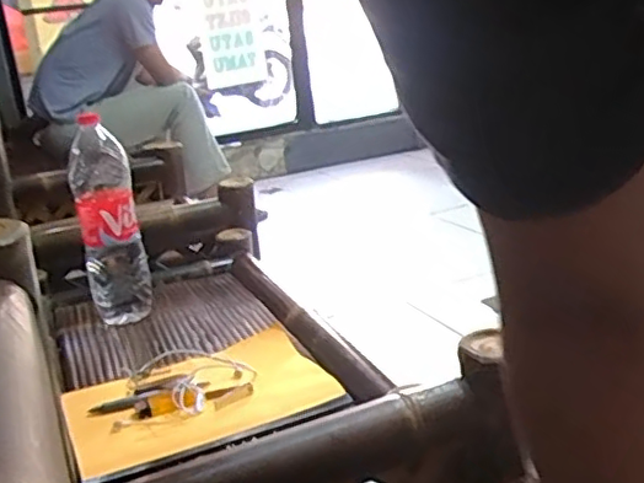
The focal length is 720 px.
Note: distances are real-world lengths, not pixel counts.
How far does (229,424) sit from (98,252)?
0.387 metres

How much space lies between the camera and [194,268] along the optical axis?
1.276 metres

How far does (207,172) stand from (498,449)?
203.6 cm

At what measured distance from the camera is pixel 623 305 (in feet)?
1.061

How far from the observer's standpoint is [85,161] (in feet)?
3.457

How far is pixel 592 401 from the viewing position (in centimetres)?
32.5

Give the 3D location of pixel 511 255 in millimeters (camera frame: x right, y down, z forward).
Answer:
(88, 6, 336)

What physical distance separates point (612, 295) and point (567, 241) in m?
0.032

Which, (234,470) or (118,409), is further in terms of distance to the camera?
(118,409)

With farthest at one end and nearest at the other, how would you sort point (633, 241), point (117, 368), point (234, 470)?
point (117, 368)
point (234, 470)
point (633, 241)

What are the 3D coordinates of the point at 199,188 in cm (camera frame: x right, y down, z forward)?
(-44.2, -19.1, 256.8)

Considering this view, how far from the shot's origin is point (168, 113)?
256.9 cm

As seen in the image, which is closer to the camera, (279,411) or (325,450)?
(325,450)

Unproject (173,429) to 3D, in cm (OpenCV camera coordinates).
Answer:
(-16.0, 20.3, 77.5)

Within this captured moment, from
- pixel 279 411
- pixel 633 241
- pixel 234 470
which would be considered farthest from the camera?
pixel 279 411

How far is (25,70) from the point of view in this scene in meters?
2.694

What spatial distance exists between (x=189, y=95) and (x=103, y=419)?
206.1 centimetres

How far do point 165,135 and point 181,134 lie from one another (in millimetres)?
61

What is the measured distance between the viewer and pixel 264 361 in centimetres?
90.8

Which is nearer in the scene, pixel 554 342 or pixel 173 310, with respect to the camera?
pixel 554 342

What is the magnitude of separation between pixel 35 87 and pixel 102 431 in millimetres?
2245

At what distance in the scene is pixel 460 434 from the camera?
0.724 meters

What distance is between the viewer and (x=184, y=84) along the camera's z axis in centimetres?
269.4
